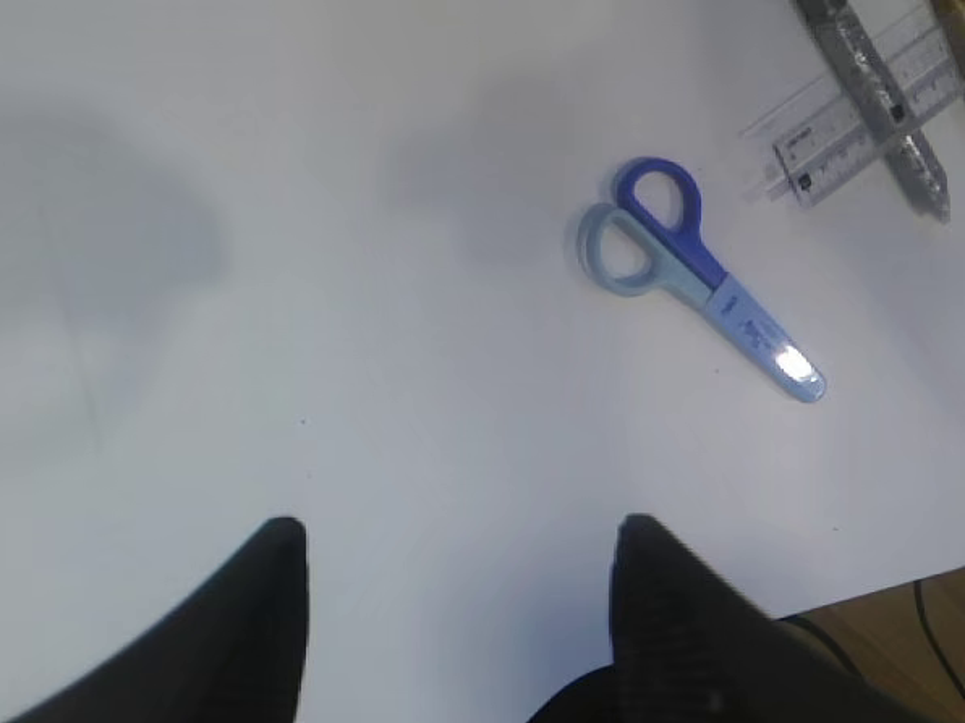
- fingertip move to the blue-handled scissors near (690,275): right by 8.1 centimeters, up by 0.2 centimeters, forward by 16.8 centimeters
